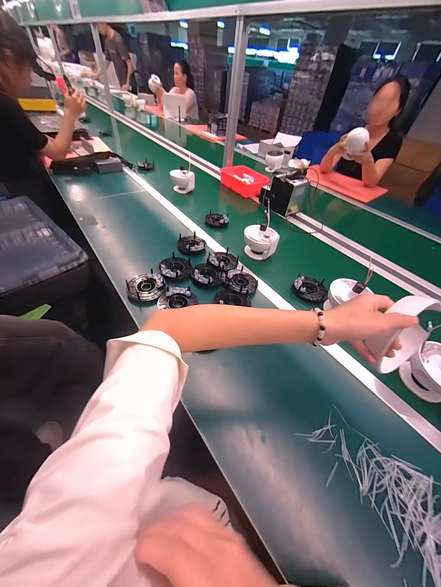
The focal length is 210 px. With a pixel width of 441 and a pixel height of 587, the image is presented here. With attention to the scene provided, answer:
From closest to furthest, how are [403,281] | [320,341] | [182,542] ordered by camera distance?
[182,542], [320,341], [403,281]

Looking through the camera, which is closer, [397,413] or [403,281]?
[397,413]

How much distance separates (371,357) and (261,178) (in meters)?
1.18

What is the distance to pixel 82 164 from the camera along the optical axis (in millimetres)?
1112

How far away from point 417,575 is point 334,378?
0.28 m

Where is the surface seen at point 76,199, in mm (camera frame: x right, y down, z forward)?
(-695, -453, 1021)

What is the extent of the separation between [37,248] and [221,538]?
1004 millimetres

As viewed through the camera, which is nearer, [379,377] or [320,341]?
[320,341]

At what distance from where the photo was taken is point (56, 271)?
27.95 inches

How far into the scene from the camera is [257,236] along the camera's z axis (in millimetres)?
725

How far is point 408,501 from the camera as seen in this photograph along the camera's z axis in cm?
35.2

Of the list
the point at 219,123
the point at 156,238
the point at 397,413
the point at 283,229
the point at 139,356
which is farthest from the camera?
the point at 219,123

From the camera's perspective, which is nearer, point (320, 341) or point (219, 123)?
point (320, 341)

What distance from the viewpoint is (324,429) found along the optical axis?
409 mm

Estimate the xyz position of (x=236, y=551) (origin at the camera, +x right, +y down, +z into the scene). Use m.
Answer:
(0.011, 0.184, 0.152)

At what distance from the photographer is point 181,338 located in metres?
0.27

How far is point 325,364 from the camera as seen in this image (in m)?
0.52

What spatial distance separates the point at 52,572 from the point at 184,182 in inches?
45.84

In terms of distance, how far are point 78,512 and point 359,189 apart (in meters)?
1.72

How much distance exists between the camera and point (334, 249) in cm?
88.0

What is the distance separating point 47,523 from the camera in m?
0.12

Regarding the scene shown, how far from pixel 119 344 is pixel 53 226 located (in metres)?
0.88

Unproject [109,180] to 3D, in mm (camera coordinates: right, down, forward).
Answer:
(-599, -614, 1146)
